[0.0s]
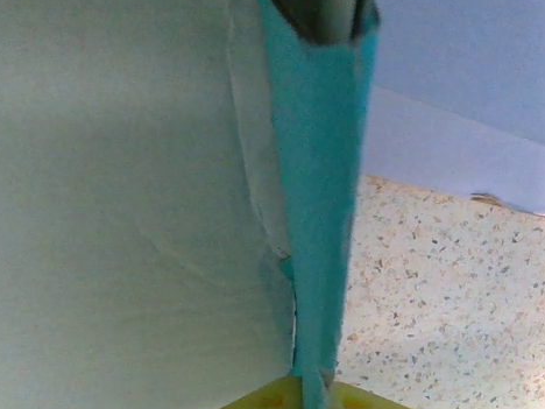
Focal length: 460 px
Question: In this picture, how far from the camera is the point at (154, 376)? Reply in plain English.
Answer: 14.2 cm, roughly.

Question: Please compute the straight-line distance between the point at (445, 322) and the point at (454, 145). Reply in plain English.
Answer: Around 7.0 cm, point to point.

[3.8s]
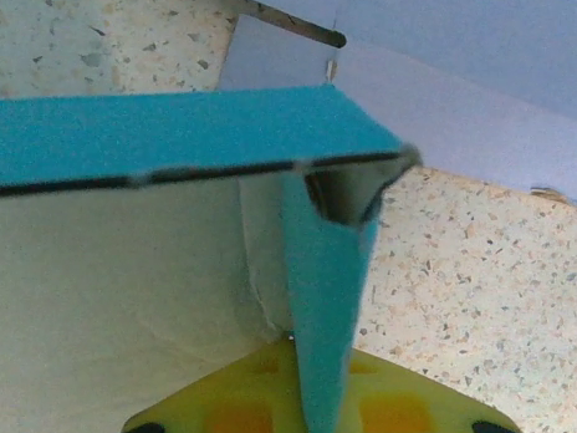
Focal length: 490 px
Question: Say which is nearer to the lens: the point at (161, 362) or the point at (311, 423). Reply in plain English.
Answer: The point at (311, 423) is closest.

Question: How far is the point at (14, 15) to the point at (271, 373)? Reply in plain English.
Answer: About 10.2 cm apart.

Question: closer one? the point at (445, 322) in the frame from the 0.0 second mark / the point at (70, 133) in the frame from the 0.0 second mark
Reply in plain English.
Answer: The point at (70, 133) in the frame from the 0.0 second mark, by the look of it.

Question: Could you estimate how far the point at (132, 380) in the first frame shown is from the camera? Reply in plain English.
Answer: 14.0 cm, roughly.

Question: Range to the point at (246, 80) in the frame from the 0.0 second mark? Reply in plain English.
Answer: Close to 13.5 cm.

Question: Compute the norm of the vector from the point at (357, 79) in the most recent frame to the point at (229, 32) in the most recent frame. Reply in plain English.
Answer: That's roughly 3.7 cm.

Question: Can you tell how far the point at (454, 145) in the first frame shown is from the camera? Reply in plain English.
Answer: Around 15.8 cm.

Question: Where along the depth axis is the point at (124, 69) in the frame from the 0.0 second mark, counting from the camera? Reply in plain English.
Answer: Approximately 12.9 cm.

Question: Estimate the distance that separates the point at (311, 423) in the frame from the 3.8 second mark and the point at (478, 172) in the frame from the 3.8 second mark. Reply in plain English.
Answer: Straight line: 11.4 cm.

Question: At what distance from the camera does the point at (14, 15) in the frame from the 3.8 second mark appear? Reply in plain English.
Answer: It's 11.5 cm away.

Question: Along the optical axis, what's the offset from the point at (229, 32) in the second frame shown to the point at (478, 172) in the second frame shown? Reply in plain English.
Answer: Just about 2.4 cm.

